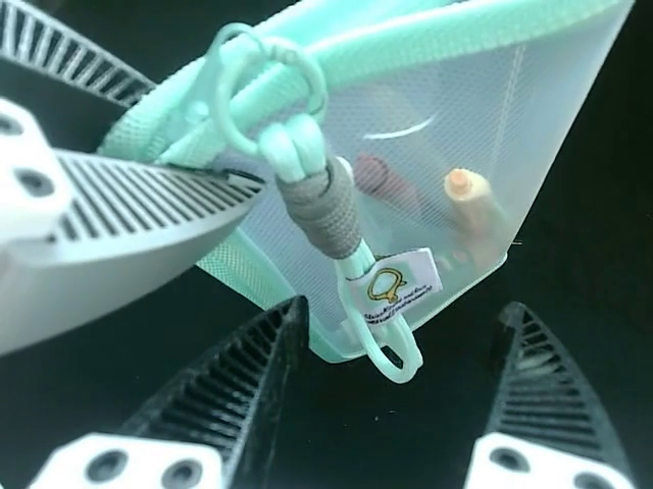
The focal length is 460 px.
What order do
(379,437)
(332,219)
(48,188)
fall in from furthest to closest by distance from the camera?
(379,437), (332,219), (48,188)

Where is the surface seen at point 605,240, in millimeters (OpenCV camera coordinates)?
(156, -2, 270)

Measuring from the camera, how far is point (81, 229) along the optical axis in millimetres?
68

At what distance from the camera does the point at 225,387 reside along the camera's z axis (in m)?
0.096

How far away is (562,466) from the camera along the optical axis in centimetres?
8.4

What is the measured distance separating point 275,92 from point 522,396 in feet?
0.293

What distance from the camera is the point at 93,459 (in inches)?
2.71

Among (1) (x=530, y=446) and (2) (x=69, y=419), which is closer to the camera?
(1) (x=530, y=446)

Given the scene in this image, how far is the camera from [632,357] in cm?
23.8

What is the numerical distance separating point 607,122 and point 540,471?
0.291 meters

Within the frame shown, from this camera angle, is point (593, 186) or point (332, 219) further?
point (593, 186)

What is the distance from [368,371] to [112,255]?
221mm

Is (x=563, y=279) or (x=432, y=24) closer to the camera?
(x=432, y=24)

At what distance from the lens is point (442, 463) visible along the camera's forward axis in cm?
24.0

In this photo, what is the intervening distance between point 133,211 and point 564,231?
265 millimetres

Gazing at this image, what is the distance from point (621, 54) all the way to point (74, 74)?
0.358m

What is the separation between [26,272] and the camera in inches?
2.40

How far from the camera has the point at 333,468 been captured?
9.99 inches

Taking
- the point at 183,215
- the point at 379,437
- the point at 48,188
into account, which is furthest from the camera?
the point at 379,437

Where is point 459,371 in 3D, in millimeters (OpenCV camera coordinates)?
(68, 71, 259)

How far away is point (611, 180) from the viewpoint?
0.286m

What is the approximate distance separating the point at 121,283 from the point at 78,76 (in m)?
0.054

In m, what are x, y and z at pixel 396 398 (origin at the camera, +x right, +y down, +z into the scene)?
(0.033, 0.088, 0.262)
